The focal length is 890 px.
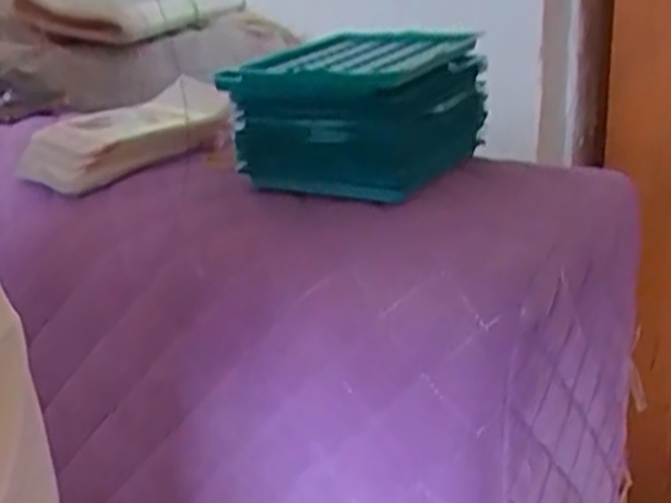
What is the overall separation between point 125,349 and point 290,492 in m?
0.111

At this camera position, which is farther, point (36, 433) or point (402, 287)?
point (402, 287)

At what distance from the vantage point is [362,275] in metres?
0.379

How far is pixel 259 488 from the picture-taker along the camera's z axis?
0.395 m

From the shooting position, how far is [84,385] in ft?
1.445

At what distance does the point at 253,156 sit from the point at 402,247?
0.098 meters

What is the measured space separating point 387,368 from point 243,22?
3.026ft

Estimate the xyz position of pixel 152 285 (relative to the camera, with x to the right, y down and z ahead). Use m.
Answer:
(-0.090, 0.017, 0.436)

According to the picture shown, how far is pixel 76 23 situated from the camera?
1015 mm

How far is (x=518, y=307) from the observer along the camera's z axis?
1.142ft

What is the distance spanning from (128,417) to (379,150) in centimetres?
17.8

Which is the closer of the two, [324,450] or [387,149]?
[324,450]

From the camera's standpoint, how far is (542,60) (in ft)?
3.879

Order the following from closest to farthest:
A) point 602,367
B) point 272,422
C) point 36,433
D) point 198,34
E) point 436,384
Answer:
point 36,433 < point 436,384 < point 272,422 < point 602,367 < point 198,34

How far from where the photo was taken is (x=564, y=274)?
0.387m

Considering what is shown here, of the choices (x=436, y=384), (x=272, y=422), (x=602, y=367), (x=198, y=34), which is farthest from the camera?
(x=198, y=34)

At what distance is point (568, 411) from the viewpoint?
0.406 m

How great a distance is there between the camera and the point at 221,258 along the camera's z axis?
0.418 metres

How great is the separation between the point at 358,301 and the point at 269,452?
0.081 metres

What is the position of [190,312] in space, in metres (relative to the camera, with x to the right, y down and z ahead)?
(-0.068, 0.028, 0.414)

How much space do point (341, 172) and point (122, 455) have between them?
0.178 metres

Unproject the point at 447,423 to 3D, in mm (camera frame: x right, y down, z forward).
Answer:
(44, 68, 350)

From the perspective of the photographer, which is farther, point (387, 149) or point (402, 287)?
point (387, 149)
